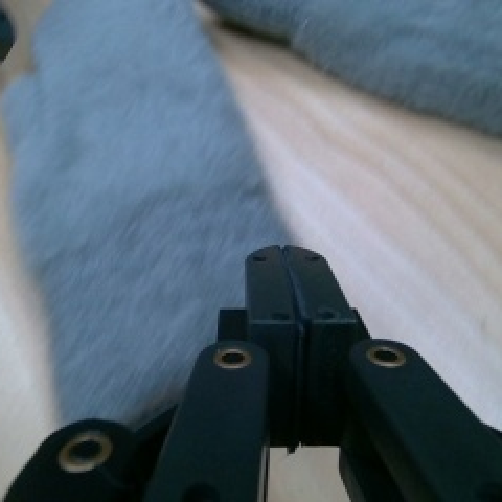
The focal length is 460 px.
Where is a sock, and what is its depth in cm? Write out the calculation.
Location: (145, 128)
Endpoints: (16, 231), (260, 172)
Apparent span = sqrt((260 - 16)^2 + (231 - 172)^2) = 251 px
True span ≈ 9.9 cm
Depth = focal length * true span / apparent span = 460 * 9.9 / 251 = 18.1 cm
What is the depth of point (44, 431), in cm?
14.2
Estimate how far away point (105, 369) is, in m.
0.140
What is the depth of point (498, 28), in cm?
18.0
